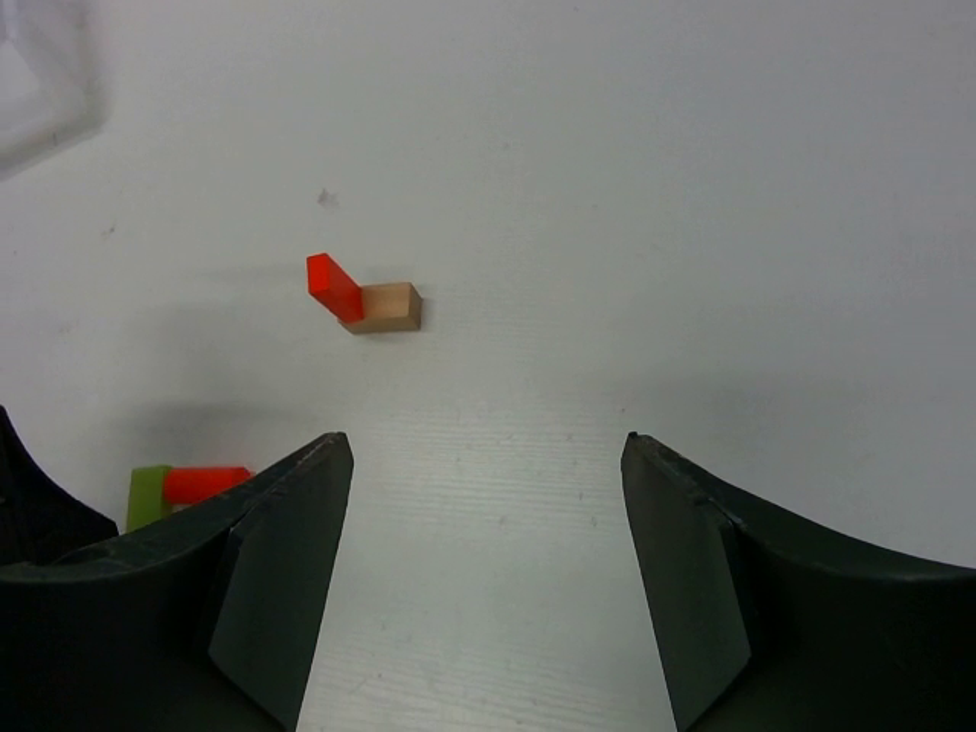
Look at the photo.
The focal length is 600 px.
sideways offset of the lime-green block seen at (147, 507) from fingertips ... left by 219 mm
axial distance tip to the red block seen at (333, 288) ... 179 mm
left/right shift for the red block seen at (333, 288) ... left by 88 mm
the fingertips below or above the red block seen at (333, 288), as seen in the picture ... below
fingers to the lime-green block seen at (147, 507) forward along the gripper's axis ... 100 mm
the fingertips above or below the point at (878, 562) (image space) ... above
